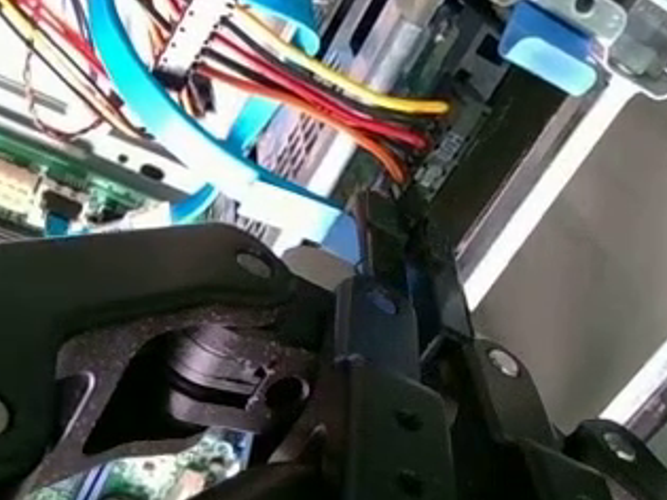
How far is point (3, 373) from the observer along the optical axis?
0.075 meters

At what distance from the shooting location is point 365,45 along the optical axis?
18.1 centimetres

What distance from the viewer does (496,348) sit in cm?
13.1

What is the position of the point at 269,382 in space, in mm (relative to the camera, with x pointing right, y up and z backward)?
(-9, -18, -112)

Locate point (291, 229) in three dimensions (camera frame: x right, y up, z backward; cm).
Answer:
(-0.8, 0.4, -15.6)

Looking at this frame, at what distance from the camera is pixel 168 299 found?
9.7 centimetres

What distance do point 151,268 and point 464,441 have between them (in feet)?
0.157

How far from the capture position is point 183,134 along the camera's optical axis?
0.146m

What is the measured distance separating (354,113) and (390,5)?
34mm

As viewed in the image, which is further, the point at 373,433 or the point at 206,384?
the point at 206,384

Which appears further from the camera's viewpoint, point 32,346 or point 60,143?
point 60,143

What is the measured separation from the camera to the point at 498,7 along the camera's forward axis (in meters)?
0.150

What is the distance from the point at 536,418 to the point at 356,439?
1.61 inches

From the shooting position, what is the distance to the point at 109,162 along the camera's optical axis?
310 mm

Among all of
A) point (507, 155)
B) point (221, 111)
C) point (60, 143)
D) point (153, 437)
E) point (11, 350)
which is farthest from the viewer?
point (60, 143)

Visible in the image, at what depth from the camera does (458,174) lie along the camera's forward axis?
0.163 meters
